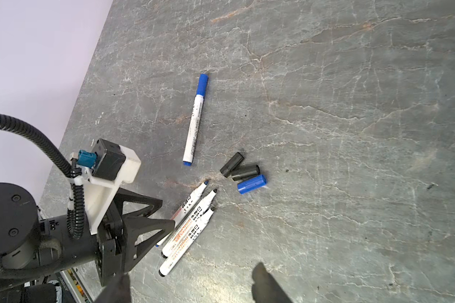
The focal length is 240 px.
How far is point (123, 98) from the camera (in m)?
0.54
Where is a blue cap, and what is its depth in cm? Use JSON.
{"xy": [258, 181], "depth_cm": 29.2}
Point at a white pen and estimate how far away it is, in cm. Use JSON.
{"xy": [203, 221], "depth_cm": 32.8}
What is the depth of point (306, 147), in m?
0.28
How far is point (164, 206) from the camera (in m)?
0.39
